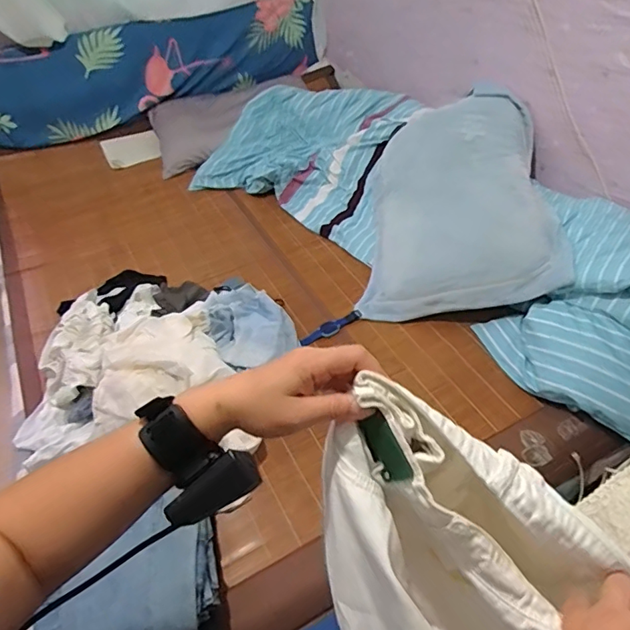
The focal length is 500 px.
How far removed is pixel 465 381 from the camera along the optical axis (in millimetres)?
1161

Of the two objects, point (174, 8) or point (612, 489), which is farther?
point (174, 8)

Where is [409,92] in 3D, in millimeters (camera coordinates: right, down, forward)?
(332, -780, 1760)

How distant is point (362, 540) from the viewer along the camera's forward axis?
0.366 meters

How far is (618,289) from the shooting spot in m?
1.015

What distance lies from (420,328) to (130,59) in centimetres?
140.4

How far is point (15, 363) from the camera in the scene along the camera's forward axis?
3.904 feet

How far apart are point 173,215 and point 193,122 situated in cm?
49.3

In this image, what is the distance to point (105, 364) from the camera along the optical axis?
1.051 metres

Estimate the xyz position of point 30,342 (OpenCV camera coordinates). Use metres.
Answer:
(-0.698, 0.068, 1.230)

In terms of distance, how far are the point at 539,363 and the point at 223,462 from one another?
0.918 m

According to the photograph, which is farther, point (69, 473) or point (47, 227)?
point (47, 227)

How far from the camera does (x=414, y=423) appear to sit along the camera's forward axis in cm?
36.6

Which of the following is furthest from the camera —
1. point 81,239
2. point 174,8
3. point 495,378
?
point 174,8

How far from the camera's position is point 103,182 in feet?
5.797

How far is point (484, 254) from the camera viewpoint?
119.4 cm

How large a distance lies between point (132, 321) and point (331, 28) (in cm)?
146.1

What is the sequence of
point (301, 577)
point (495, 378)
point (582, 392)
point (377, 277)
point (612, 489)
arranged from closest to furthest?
point (612, 489) < point (301, 577) < point (582, 392) < point (495, 378) < point (377, 277)

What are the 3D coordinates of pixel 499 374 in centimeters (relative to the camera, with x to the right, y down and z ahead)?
(42.6, 13.6, 115.6)

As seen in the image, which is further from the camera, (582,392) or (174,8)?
(174,8)

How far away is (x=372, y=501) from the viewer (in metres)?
0.368

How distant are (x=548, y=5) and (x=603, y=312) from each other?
73.8 cm

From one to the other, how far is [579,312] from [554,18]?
27.75 inches
